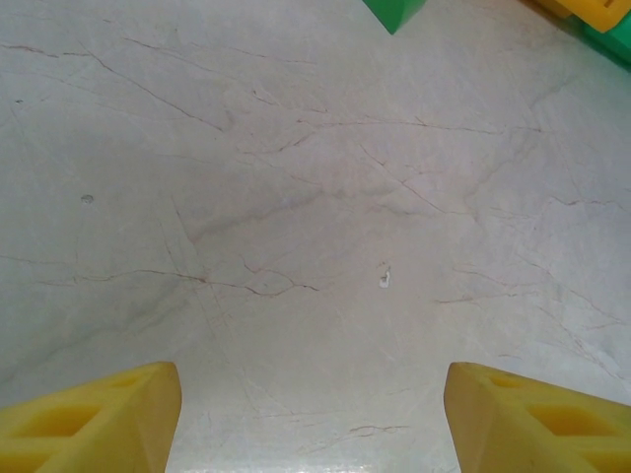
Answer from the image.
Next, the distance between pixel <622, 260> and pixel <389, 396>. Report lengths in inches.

8.2 inches

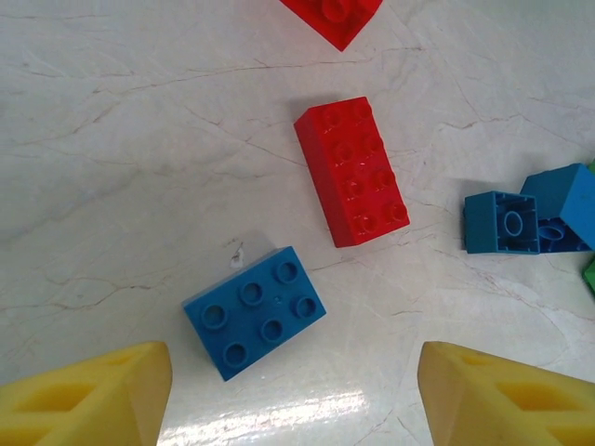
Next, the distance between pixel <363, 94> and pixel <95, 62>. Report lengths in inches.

5.0 inches

